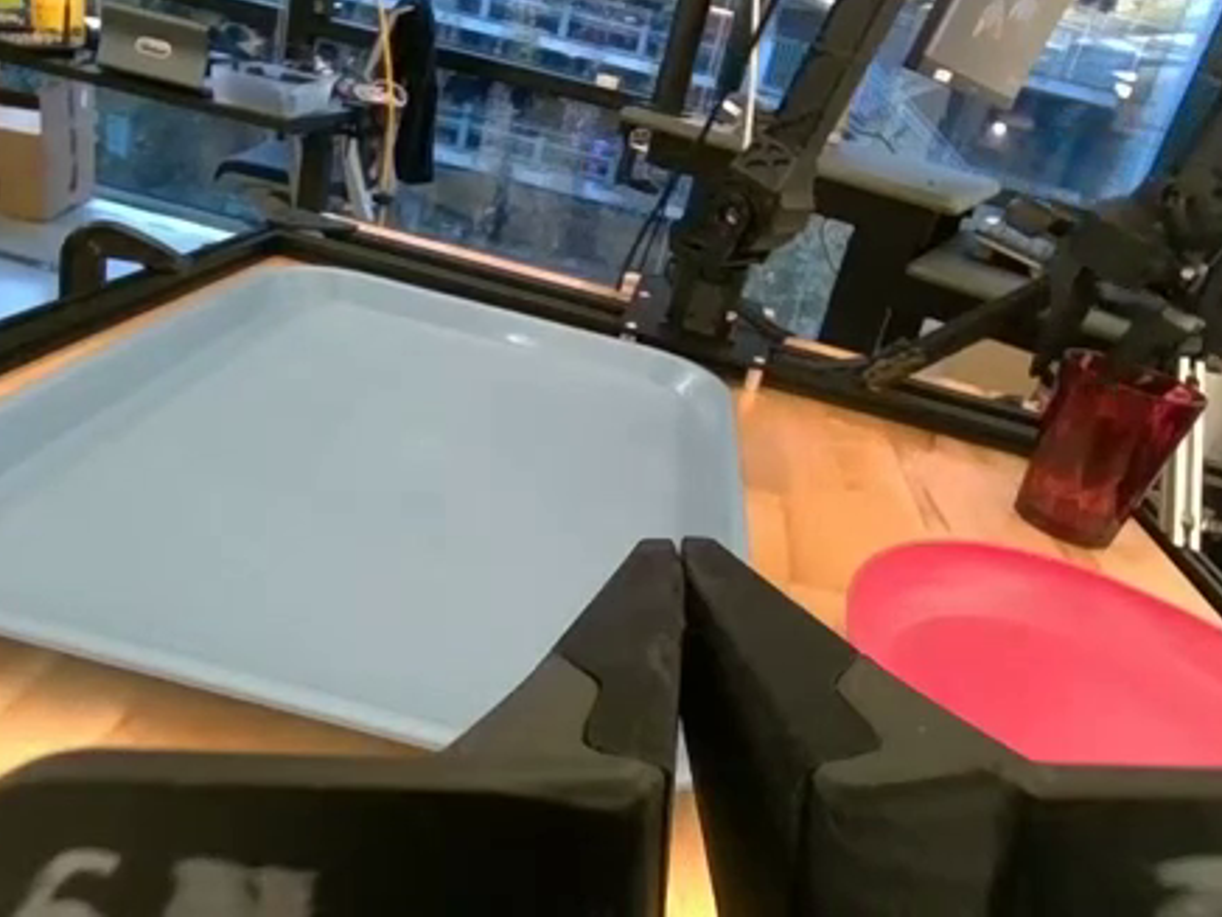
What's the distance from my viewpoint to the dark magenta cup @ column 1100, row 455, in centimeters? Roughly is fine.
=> Approximately 59cm.
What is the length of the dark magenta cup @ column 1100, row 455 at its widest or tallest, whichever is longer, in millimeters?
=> Approximately 120mm.
